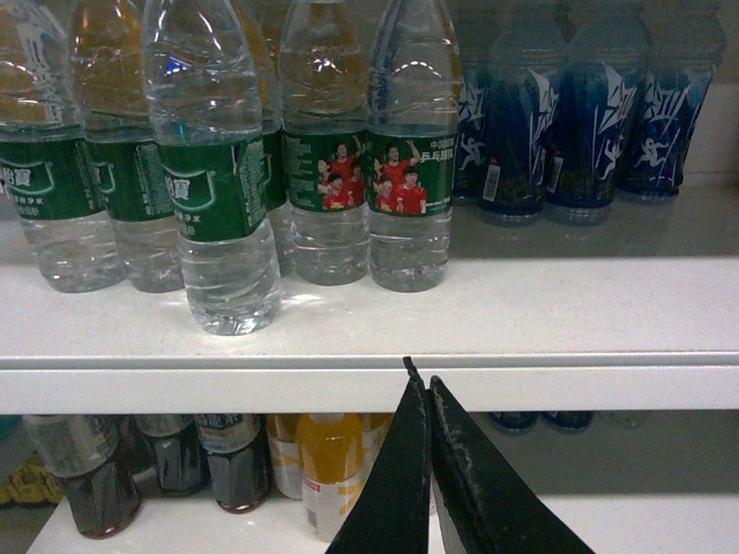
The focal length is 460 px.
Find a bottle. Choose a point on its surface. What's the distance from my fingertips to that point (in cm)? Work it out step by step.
Where the fingertips would meet: at (419, 392), depth ~ 10.1 cm
Bottle: at (417, 68), depth ~ 28.5 cm
Ahead = object depth - fingertip depth = 28.5 - 10.1 = 18.4 cm
Right of the fingertips ~ 1.5 cm
Down from the fingertips ~ -16.0 cm
Straight-line distance = sqrt(ahead**2 + right**2 + down**2) = sqrt(18.4**2 + 1.5**2 + (-16.0)**2) = 24.4 cm
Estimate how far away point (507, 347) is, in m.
0.299
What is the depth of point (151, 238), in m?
0.332
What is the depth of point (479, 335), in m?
0.311
